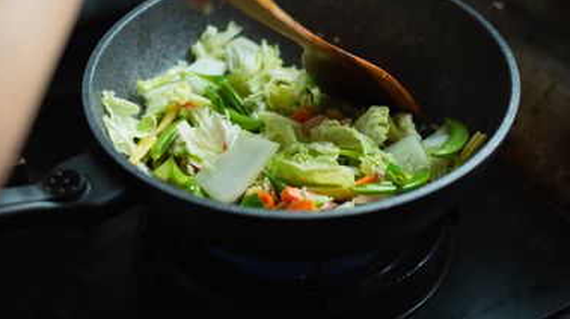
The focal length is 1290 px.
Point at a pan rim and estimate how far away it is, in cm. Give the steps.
Position in the image: (332, 214)
Edge pixels: (88, 115), (519, 97)
Apparent size = sqrt((519 - 88)^2 + (115 - 97)^2) = 431 px
Physical size ≈ 25.9 cm
Distance = focal length * physical size / apparent size = 1290 * 25.9 / 431 = 77.5 cm
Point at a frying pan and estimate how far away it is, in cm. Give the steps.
Position in the image: (358, 26)
Edge pixels: (89, 122), (517, 77)
Apparent size = sqrt((517 - 89)^2 + (122 - 77)^2) = 430 px
Physical size ≈ 30.4 cm
Distance = focal length * physical size / apparent size = 1290 * 30.4 / 430 = 91.2 cm
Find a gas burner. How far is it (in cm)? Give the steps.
Position in the image: (294, 288)
Edge pixels: (150, 288), (439, 285)
Apparent size = sqrt((439 - 150)^2 + (288 - 285)^2) = 289 px
Physical size ≈ 18.9 cm
Distance = focal length * physical size / apparent size = 1290 * 18.9 / 289 = 84.4 cm
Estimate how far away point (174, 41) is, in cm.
94.8
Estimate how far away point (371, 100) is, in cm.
91.7
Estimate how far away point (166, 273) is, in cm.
85.7
